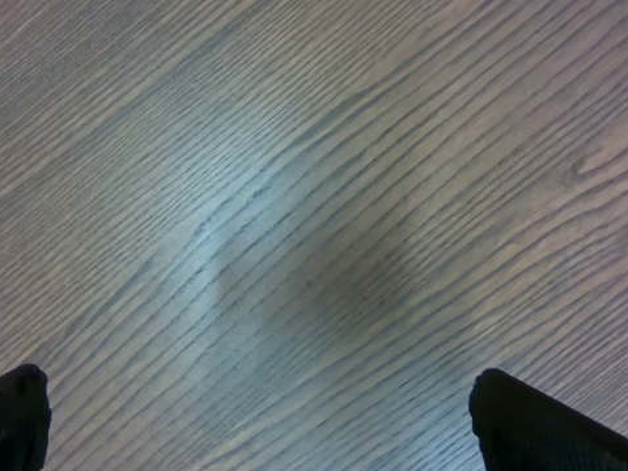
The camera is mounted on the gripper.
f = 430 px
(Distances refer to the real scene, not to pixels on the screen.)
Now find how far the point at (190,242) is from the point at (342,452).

16.5 centimetres

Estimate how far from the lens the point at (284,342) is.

26.9 centimetres

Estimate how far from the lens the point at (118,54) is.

25.9 centimetres

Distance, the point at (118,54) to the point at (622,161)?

32.0 centimetres

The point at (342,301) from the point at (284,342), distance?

4.5 centimetres

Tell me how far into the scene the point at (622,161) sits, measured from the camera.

27.7 centimetres

